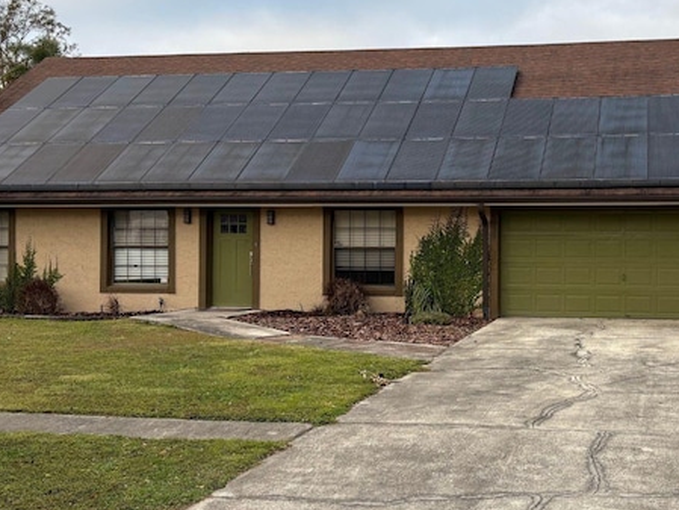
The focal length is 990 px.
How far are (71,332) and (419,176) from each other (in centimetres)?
701

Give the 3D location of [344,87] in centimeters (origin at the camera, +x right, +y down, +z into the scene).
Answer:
(11, -389, 2295)

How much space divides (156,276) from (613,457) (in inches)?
578

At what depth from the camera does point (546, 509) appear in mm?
6105

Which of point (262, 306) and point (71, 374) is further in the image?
point (262, 306)

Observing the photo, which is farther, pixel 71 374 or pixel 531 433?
pixel 71 374

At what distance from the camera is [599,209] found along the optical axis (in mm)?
18493

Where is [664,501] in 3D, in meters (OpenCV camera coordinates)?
(2.07, 1.57, 6.22)

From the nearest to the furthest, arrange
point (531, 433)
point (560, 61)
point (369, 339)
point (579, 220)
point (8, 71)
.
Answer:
point (531, 433)
point (369, 339)
point (579, 220)
point (560, 61)
point (8, 71)

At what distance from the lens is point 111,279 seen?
68.7ft

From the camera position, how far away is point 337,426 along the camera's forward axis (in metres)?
8.64

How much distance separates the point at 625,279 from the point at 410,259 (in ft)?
13.4

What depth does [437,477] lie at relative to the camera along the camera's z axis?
22.7ft

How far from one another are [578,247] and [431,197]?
3.00 m

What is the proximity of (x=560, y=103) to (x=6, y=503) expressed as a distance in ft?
54.7

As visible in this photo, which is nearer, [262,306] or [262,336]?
[262,336]

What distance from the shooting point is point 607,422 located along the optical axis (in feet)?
28.4

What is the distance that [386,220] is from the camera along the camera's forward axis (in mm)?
19614

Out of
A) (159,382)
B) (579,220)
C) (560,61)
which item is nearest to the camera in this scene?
(159,382)

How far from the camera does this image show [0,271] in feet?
71.0

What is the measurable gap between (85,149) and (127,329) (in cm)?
662

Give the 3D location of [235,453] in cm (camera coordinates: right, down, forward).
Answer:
(-81, 154, 764)

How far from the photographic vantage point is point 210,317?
18.2 m
